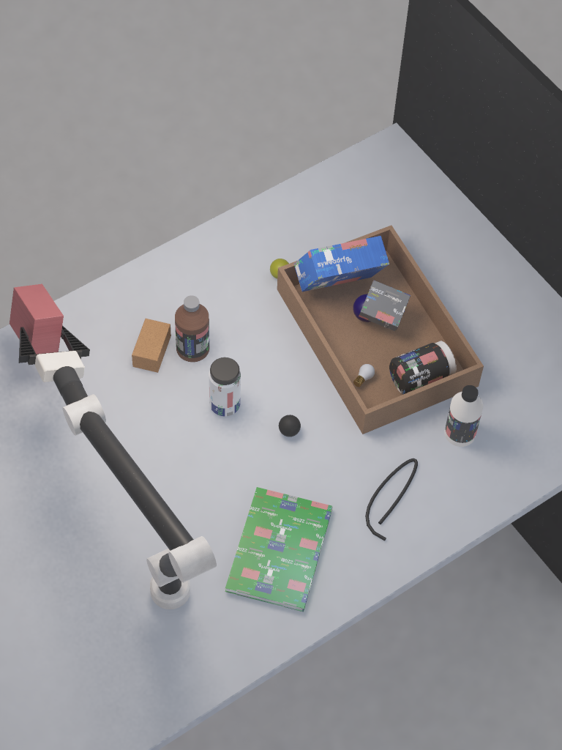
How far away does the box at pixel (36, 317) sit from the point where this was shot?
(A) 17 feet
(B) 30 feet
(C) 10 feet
(C)

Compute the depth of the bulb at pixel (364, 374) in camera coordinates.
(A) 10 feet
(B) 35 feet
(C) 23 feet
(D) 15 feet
(A)

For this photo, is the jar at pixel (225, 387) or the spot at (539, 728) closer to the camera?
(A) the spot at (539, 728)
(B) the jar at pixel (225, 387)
(B)

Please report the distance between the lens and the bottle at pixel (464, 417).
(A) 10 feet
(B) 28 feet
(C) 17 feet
(A)

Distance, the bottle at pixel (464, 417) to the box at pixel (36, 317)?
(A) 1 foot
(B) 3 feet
(B)

